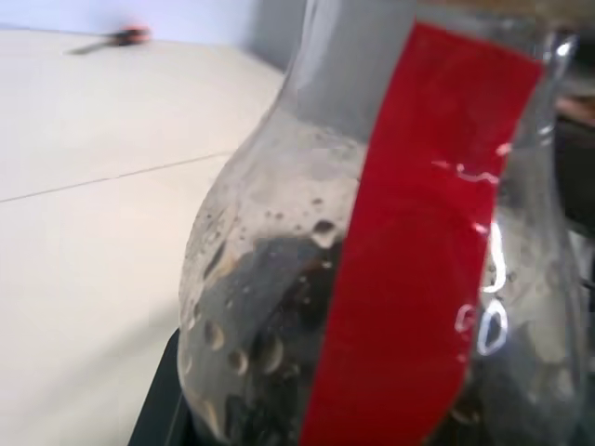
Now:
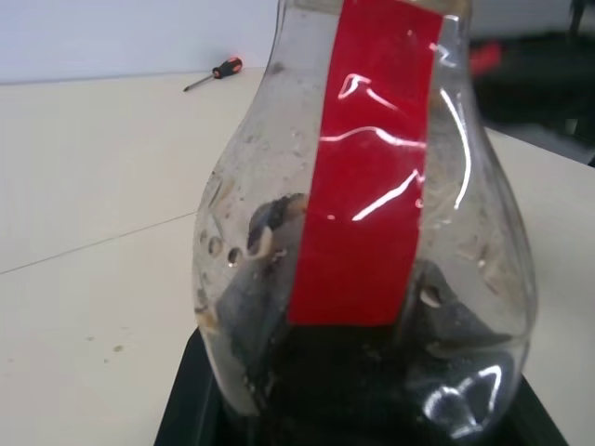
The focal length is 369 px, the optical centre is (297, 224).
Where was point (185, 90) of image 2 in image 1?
[72, 54]
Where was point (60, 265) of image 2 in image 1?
out of view
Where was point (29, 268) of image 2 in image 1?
out of view
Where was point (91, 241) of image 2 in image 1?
out of view
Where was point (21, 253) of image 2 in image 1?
out of view
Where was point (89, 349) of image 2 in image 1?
out of view
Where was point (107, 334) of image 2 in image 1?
out of view
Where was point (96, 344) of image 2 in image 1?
out of view
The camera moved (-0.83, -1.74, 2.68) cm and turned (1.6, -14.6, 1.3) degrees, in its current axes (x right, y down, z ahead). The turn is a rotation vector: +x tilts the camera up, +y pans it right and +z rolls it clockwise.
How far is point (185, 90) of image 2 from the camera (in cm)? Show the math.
Same point in image 1: (72, 54)
Lens distortion: small
With the camera's turn undone = (72, 54) rotated by (-1.6, 14.6, -1.3) degrees = (184, 87)
Shift in y = 87 − 90 = -3 px, too small to triangulate
Depth ≈ 57.5 cm
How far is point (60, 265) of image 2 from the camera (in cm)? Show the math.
Same point in image 1: out of view, so can't triangulate
Depth ≈ 24.8 cm
